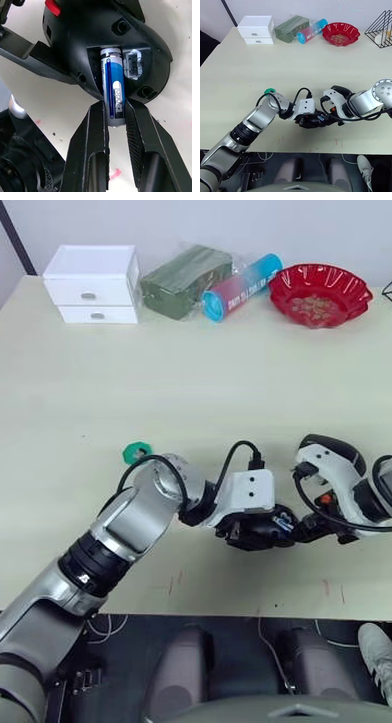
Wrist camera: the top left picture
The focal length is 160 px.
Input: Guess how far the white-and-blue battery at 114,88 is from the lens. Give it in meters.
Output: 0.096
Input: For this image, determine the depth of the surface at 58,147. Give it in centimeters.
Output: 16.9
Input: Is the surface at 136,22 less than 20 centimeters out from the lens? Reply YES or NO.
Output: YES
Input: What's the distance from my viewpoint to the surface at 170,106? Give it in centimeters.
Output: 11.5
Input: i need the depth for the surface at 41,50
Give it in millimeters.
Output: 112
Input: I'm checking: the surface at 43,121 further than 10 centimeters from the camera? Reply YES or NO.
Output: YES
